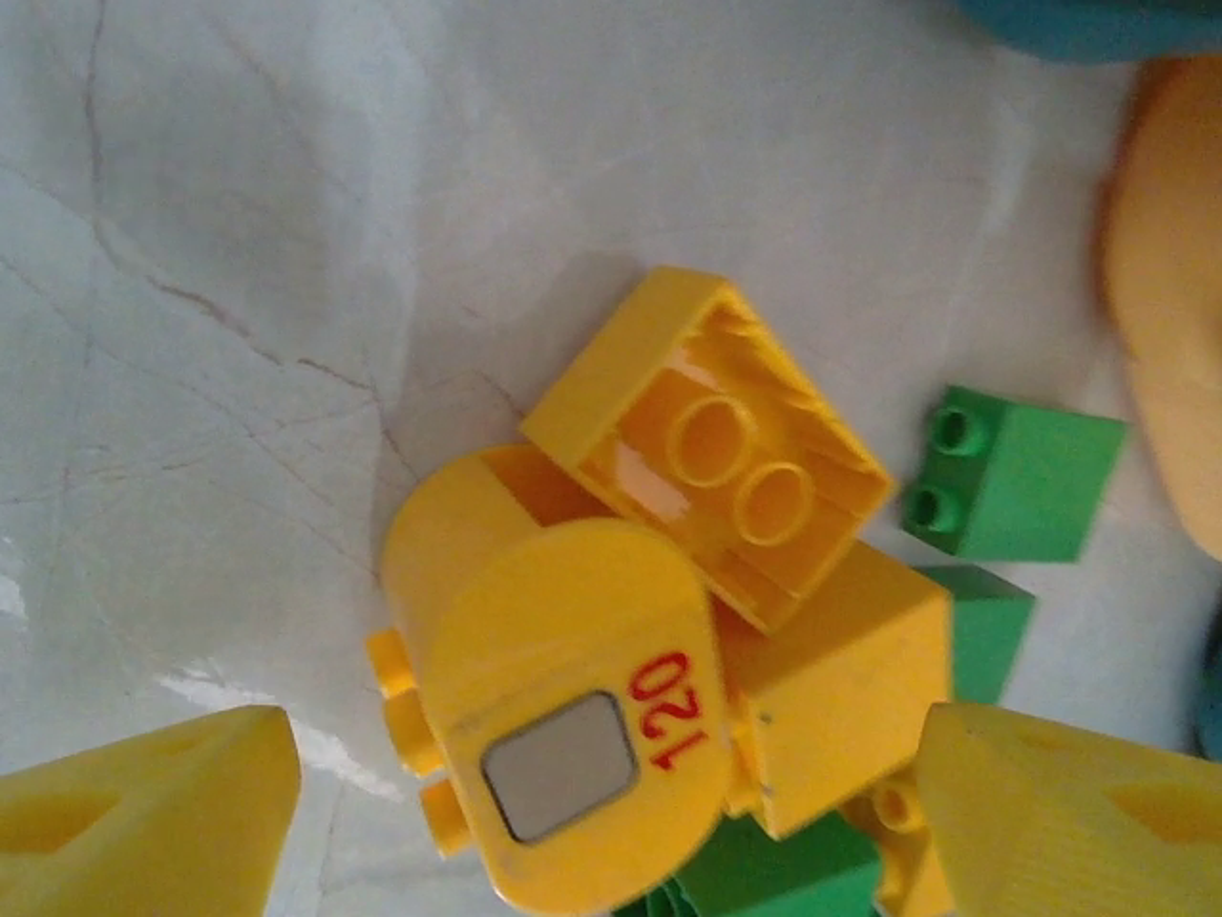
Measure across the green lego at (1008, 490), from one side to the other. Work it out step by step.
Physical size: about 3.1 cm
Edges: (994, 558), (1027, 405)
Size in pixels = sqrt((1027 - 994)^2 + (558 - 405)^2) = 157 px
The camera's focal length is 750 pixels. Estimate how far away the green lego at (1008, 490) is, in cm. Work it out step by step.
Distance from the camera = focal length * physical size / size in pixels = 750 * 3.1 / 157 = 14.8 cm
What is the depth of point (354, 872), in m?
0.127
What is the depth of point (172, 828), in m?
0.068
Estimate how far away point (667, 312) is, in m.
0.099
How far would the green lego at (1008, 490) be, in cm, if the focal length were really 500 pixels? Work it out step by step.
Distance from the camera = focal length * physical size / size in pixels = 500 * 3.1 / 157 = 9.9 cm
